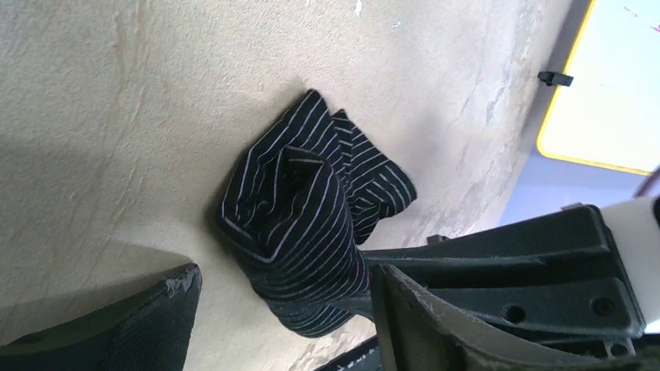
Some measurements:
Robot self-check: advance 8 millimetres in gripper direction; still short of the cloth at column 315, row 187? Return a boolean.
True
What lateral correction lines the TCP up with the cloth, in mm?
9 millimetres right
